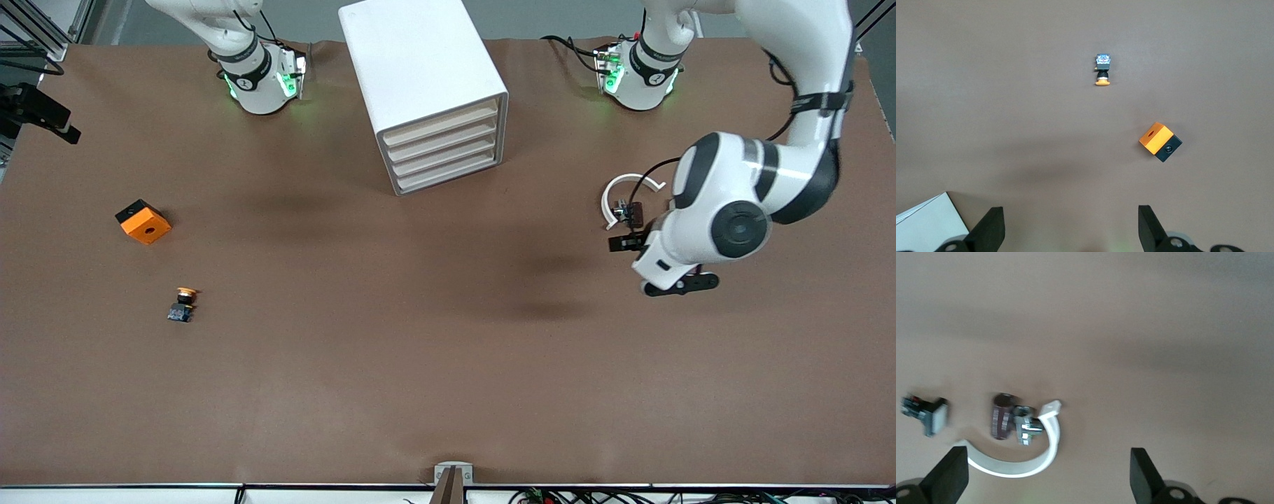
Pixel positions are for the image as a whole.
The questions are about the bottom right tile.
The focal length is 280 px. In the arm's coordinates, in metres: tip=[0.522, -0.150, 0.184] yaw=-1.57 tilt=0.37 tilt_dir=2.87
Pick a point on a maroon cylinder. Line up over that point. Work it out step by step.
Maroon cylinder: pixel (1001, 415)
Going straight down, the gripper lands at: (1073, 343)
Error right in the picture ≈ -0.095 m
Error up in the picture ≈ -0.099 m
Picture right, in the arm's axes = (cos(yaw), sin(yaw)) = (cos(-1.57), sin(-1.57)) = (0.001, -1.000)
Picture up, in the arm's axes = (-sin(yaw), cos(yaw)) = (1.000, 0.001)
Move = error right × picture right + error up × picture up = -0.095 × (0.001, -1.000) + (-0.099) × (1.000, 0.001) = (-0.099, 0.095) m
New position = tip + move = (0.522, -0.150) + (-0.099, 0.095) = (0.423, -0.055) m
Length of the move = √((-0.099)² + 0.095²) = 0.137 m
Lined up before moving (within 0.02 m)? 0.137 ≥ 0.02, so no
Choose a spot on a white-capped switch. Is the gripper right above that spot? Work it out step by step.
White-capped switch: pixel (929, 413)
Going straight down, the gripper lands at: (1073, 343)
Error right in the picture ≈ -0.198 m
Error up in the picture ≈ -0.102 m
Picture right, in the arm's axes = (cos(yaw), sin(yaw)) = (cos(-1.57), sin(-1.57)) = (0.001, -1.000)
Picture up, in the arm's axes = (-sin(yaw), cos(yaw)) = (1.000, 0.001)
Move = error right × picture right + error up × picture up = -0.198 × (0.001, -1.000) + (-0.102) × (1.000, 0.001) = (-0.102, 0.198) m
New position = tip + move = (0.522, -0.150) + (-0.102, 0.198) = (0.420, 0.048) m
Length of the move = √((-0.102)² + 0.198²) = 0.223 m
Lined up (within 0.02 m)? 0.223 ≥ 0.02, so no
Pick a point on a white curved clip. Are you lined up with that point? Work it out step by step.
White curved clip: pixel (1020, 470)
Going straight down, the gripper lands at: (1073, 343)
Error right in the picture ≈ -0.084 m
Error up in the picture ≈ -0.215 m
Picture right, in the arm's axes = (cos(yaw), sin(yaw)) = (cos(-1.57), sin(-1.57)) = (0.001, -1.000)
Picture up, in the arm's axes = (-sin(yaw), cos(yaw)) = (1.000, 0.001)
Move = error right × picture right + error up × picture up = -0.084 × (0.001, -1.000) + (-0.215) × (1.000, 0.001) = (-0.215, 0.084) m
New position = tip + move = (0.522, -0.150) + (-0.215, 0.084) = (0.307, -0.066) m
Length of the move = √((-0.215)² + 0.084²) = 0.231 m
Lined up (within 0.02 m)? 0.231 ≥ 0.02, so no
